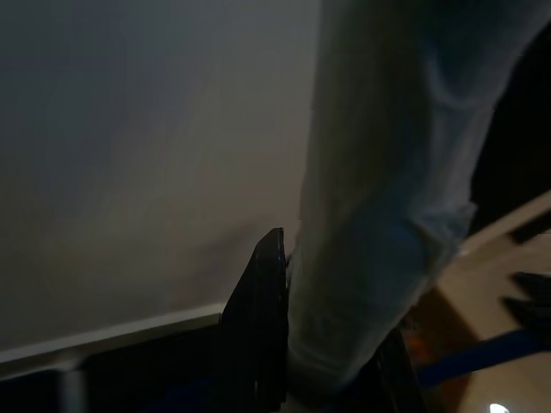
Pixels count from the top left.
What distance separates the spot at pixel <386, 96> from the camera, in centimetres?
~5 cm

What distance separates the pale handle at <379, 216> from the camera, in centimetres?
~6 cm

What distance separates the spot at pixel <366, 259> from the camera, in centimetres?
~6 cm

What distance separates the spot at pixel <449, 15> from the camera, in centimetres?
~4 cm

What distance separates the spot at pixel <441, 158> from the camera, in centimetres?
~5 cm

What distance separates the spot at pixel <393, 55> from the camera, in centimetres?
~5 cm

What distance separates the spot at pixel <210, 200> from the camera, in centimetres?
~39 cm

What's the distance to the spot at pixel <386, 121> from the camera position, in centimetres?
~5 cm

